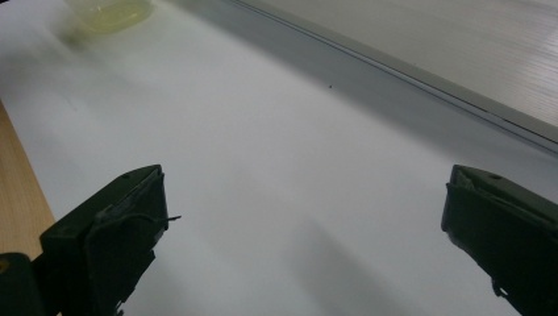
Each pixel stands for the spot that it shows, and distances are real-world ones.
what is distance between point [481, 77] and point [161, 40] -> 27.6 centimetres.
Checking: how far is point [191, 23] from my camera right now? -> 29.8 centimetres.
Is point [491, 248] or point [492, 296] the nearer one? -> Point [491, 248].
